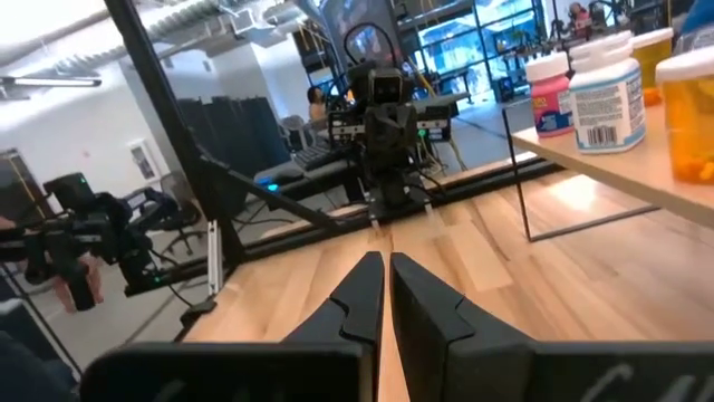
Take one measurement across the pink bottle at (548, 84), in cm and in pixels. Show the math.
Physical span ≈ 7.9 cm
Edge pixels: (545, 56), (555, 135)
Span in the image = √((555 - 545)² + (135 - 56)²) = 80 px
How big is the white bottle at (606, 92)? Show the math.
Physical span ≈ 8.0 cm
Edge pixels: (602, 44), (611, 152)
Span in the image = √((611 - 602)² + (152 - 44)²) = 108 px
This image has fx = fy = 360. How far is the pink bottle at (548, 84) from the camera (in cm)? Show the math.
Distance = focal length · physical span / span in the image = 360 · 7.9 / 80 = 35.5 cm
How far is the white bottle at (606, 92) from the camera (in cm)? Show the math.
Distance = focal length · physical span / span in the image = 360 · 8.0 / 108 = 26.7 cm
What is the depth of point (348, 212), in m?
0.787
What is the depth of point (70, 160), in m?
4.616
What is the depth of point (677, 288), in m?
0.324
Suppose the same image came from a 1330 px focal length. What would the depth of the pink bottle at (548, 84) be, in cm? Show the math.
Distance = focal length · physical span / span in the image = 1330 · 7.9 / 80 = 131.3 cm
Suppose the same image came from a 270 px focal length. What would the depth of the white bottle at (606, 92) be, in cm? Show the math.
Distance = focal length · physical span / span in the image = 270 · 8.0 / 108 = 20.0 cm
